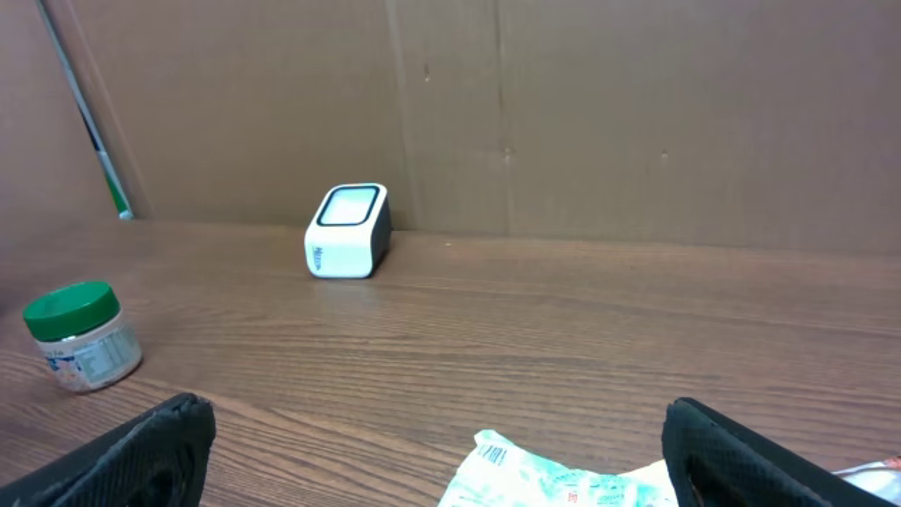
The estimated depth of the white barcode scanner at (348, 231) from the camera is 56.2cm.
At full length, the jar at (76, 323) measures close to 9.9cm.
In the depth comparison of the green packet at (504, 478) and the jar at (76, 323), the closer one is the green packet.
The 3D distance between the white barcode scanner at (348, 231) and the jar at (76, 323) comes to 27.7cm.
